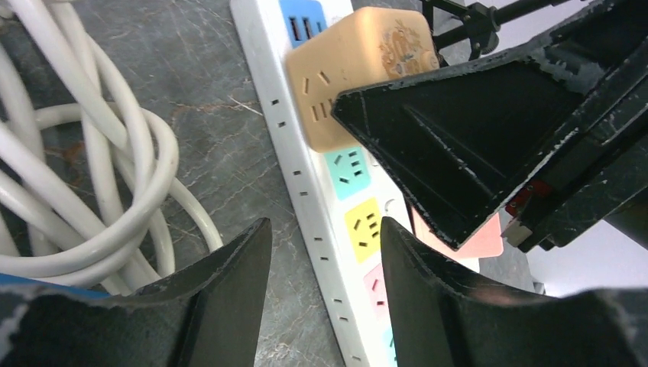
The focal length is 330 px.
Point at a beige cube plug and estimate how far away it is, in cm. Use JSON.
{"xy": [374, 49], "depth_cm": 13.9}
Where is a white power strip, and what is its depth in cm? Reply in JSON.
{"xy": [363, 330], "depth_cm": 20.3}
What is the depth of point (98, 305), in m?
0.041
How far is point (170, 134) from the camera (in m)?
0.128
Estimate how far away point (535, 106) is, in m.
0.095
